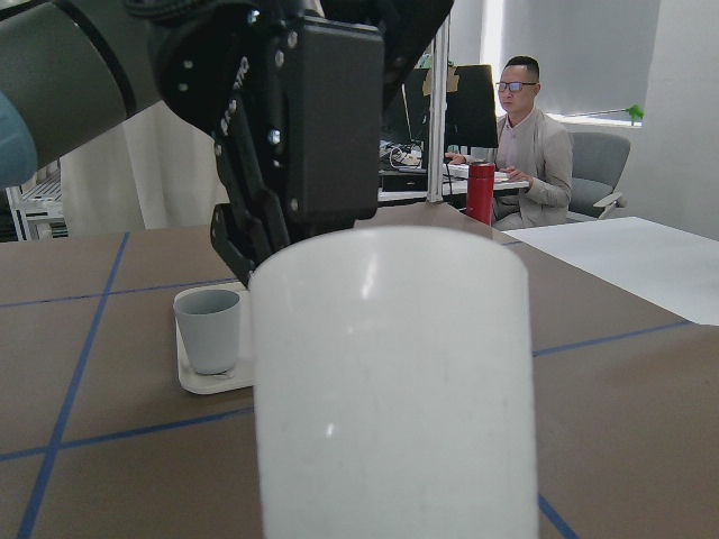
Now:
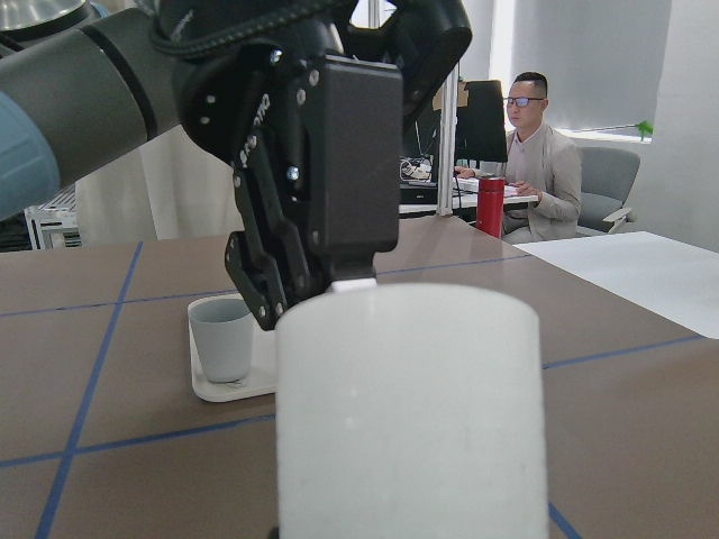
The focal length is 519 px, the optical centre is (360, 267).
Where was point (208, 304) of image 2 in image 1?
[194, 296]
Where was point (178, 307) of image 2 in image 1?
[164, 298]
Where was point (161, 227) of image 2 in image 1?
[148, 216]
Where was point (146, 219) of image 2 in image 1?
[134, 208]
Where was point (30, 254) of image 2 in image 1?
[15, 245]
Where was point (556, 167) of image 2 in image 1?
[547, 153]
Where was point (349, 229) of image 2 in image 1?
moved
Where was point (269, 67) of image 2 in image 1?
moved
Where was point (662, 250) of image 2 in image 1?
[652, 236]
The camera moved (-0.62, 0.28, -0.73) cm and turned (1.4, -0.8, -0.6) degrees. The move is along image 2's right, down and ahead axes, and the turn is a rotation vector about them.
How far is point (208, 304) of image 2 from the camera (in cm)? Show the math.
Same point in image 1: (194, 296)
Lens distortion: small
Without the rotation = (194, 296) rotated by (-1.4, 0.8, 0.6) degrees = (201, 307)
Disparity in x = 201 - 208 = -7 px, too small to triangulate
Depth by eye ≈ 63.5 cm
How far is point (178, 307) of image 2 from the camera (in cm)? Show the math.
Same point in image 1: (164, 298)
Lens distortion: small
Without the rotation = (164, 298) rotated by (-1.4, 0.8, 0.6) degrees = (172, 309)
Disparity in x = 172 - 178 = -6 px, too small to triangulate
Depth by eye ≈ 85.1 cm
